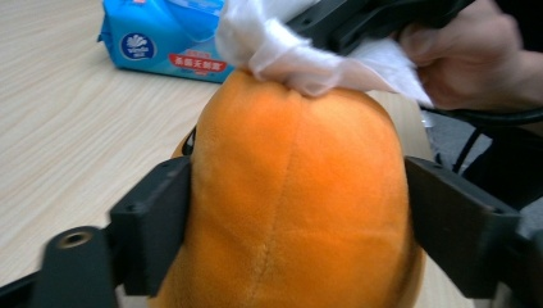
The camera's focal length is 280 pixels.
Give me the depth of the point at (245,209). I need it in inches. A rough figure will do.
3 inches.
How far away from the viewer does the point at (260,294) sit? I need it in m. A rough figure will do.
0.07 metres.
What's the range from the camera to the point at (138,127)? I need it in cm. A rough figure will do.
25 centimetres.
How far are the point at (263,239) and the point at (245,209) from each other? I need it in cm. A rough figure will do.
1 centimetre.
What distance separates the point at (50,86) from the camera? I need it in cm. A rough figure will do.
27 centimetres.
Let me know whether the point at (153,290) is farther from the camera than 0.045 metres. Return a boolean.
True
